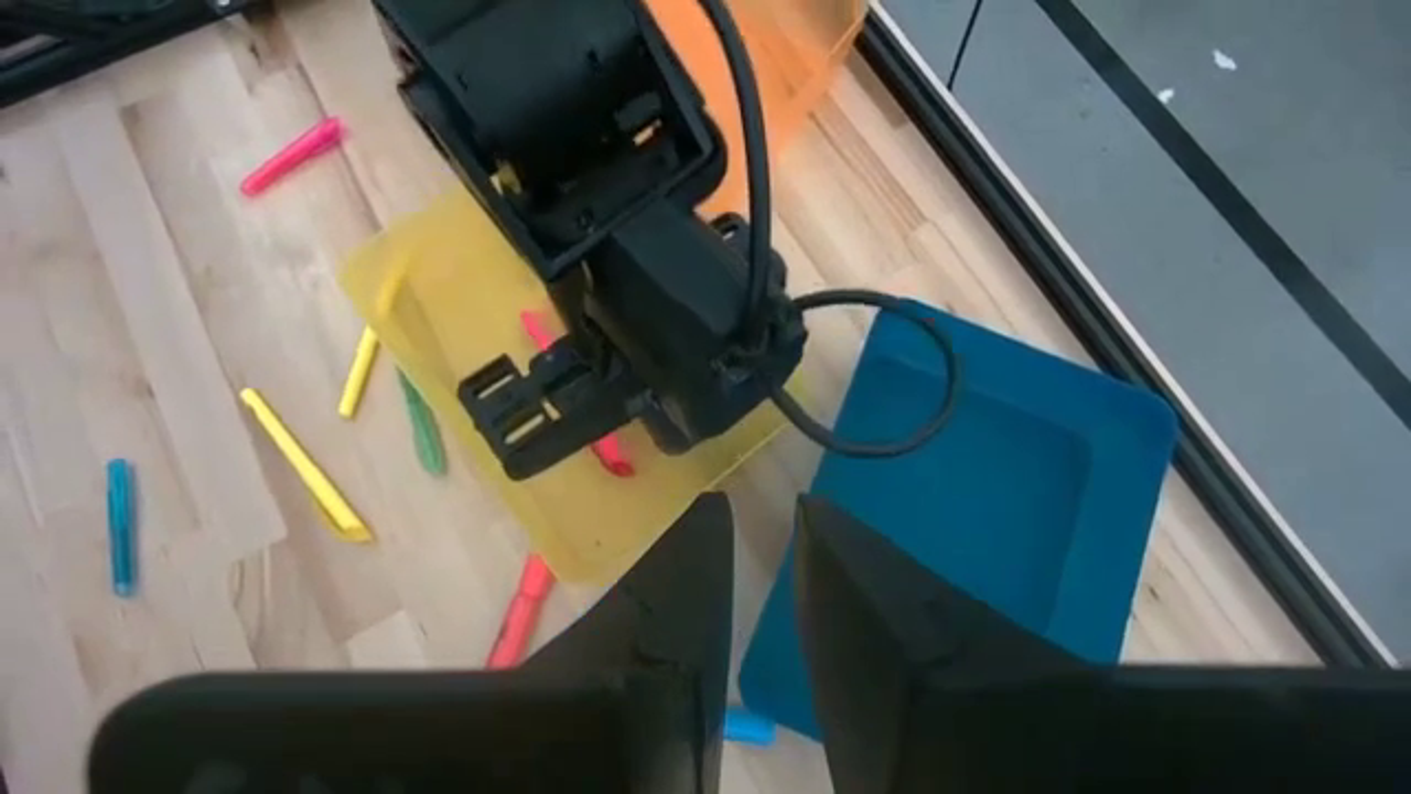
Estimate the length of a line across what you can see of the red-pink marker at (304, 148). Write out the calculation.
Physical size: about 8.8 cm
Endpoints: (240, 188), (343, 124)
Size in pixels = sqrt((343 - 240)^2 + (188 - 124)^2) = 121 px
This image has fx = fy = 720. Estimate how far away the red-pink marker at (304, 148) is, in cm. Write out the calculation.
Depth = focal length * physical size / size in pixels = 720 * 8.8 / 121 = 52.4 cm
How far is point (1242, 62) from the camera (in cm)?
160.5
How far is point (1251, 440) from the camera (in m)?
1.38
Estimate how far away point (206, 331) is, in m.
0.49
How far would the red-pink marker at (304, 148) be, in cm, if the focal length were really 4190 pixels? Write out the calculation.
Depth = focal length * physical size / size in pixels = 4190 * 8.8 / 121 = 304.7 cm
